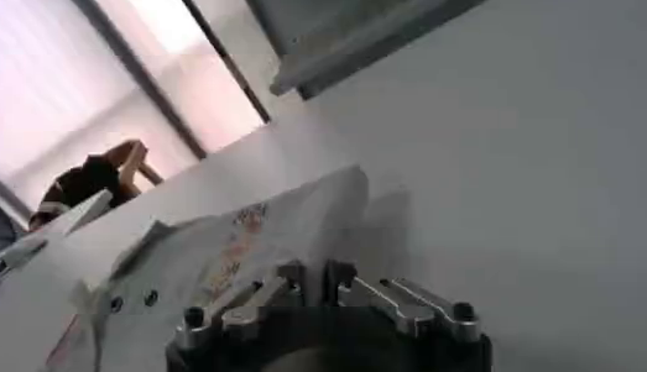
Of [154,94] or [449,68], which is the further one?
[154,94]

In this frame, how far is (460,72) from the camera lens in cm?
40.5

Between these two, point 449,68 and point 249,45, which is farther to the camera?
point 249,45

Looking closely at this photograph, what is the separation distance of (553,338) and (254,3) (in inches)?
56.60

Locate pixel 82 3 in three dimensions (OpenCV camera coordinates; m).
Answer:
(-1.021, -0.773, 1.670)

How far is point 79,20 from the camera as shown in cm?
172.4

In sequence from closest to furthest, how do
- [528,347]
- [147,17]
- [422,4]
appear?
[528,347]
[422,4]
[147,17]

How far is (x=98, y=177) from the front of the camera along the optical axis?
6.021 feet

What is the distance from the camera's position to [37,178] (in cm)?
221.3

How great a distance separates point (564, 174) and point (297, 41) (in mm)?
1328

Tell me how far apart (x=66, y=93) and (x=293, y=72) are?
140.5cm

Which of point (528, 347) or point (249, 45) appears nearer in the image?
point (528, 347)

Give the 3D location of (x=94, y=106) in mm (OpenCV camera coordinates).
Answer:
(-1122, -387, 1945)

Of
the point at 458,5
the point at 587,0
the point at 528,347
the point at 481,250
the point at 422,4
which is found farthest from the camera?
the point at 458,5

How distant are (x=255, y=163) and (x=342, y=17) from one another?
0.966 m

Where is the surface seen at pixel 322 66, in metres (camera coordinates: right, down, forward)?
(-0.005, -0.321, 1.100)

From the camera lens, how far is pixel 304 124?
1.767ft

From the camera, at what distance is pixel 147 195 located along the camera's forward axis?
693 mm

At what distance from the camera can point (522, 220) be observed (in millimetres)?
220

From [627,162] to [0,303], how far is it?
2.876 ft

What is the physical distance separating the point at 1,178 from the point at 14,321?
219.6 cm

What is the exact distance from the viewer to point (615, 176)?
0.212 m

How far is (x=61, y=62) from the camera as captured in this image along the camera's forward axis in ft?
6.014
